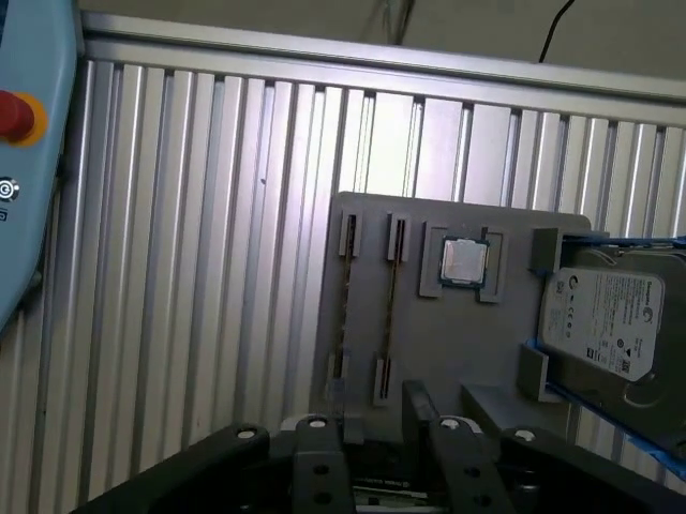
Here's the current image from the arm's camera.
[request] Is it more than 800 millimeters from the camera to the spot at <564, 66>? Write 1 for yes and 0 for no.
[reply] 0
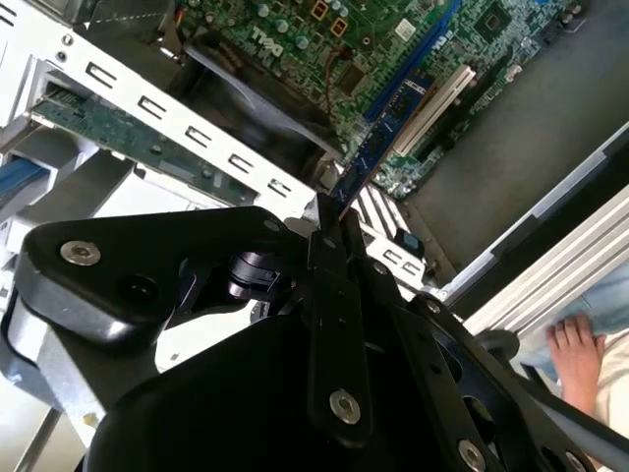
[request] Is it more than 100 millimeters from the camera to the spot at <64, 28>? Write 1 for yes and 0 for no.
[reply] 1
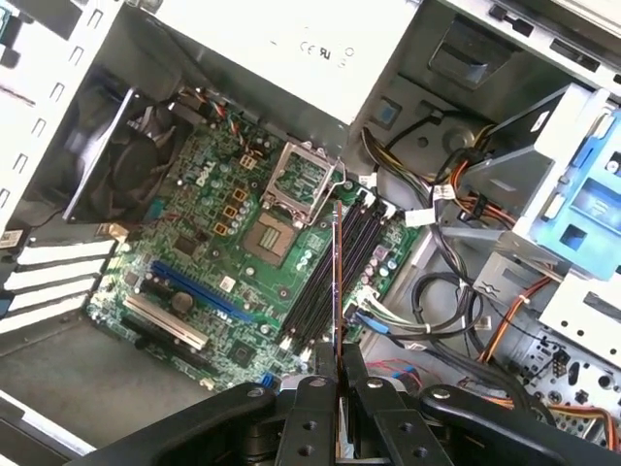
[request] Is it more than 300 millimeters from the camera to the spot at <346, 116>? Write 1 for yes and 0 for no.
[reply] 0
